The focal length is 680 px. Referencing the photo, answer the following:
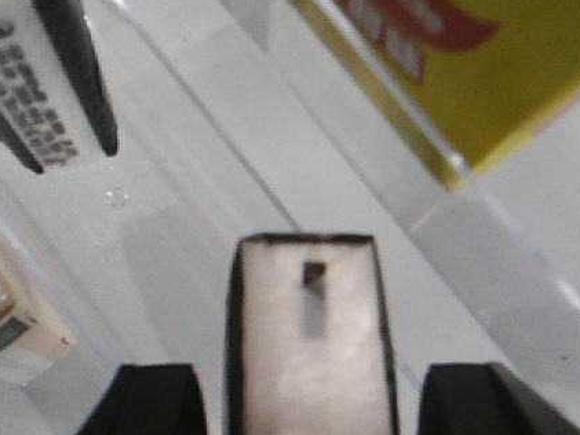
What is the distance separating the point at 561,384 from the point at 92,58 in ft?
0.376

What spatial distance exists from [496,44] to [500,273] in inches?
1.96

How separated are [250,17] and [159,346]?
142 millimetres

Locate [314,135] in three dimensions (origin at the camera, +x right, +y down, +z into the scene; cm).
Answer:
(1.0, -3.3, 27.8)

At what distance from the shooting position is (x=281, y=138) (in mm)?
275

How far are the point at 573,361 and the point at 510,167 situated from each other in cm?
17.3

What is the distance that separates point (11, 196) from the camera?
24.7 cm

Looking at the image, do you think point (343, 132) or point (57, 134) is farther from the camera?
point (57, 134)

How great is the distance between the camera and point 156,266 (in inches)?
9.87

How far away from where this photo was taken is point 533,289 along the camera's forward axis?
12.1 cm

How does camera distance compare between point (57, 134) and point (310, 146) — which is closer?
point (57, 134)

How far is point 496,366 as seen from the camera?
110mm

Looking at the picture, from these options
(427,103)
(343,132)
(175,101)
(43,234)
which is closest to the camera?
(427,103)

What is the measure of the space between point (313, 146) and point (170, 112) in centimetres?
5.9

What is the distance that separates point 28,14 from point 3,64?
1.4 centimetres

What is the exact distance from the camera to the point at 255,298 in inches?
4.03

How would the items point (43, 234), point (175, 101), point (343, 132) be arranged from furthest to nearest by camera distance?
point (175, 101) → point (43, 234) → point (343, 132)

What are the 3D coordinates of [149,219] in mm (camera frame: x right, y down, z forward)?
(-53, 1, 255)

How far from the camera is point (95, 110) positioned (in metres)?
0.158

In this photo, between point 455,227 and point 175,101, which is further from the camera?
point 175,101

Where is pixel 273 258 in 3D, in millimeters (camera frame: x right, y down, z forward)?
(-3, 6, 105)

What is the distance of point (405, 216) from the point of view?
13.0 centimetres

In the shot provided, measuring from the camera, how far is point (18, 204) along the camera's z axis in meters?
0.247
